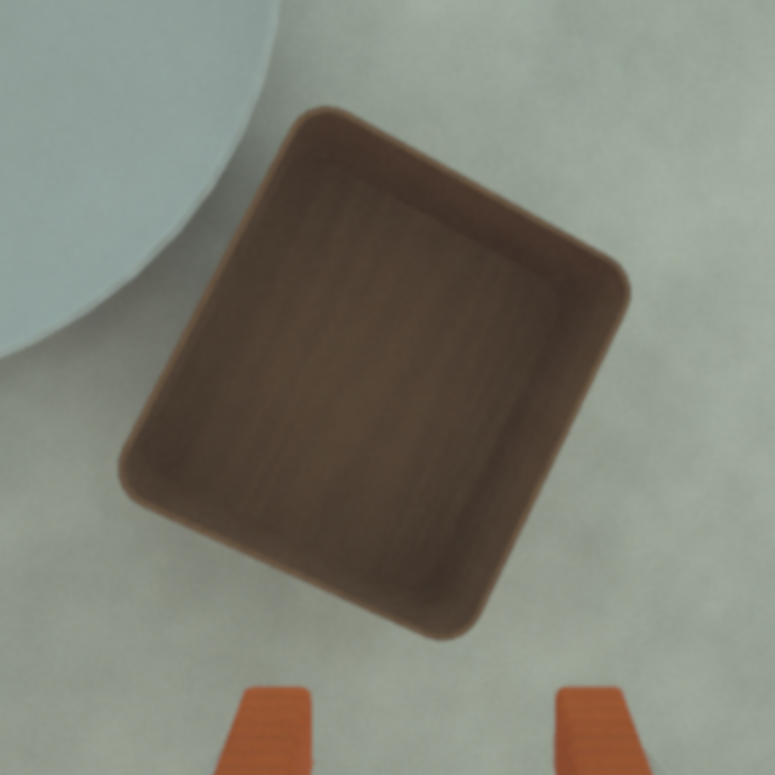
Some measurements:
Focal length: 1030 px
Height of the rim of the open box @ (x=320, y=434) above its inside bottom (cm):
5
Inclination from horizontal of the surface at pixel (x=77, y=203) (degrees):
25
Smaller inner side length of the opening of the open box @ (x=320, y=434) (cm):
9
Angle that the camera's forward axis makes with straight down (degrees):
8
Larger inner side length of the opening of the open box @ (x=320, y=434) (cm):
10
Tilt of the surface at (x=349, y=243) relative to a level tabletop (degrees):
0
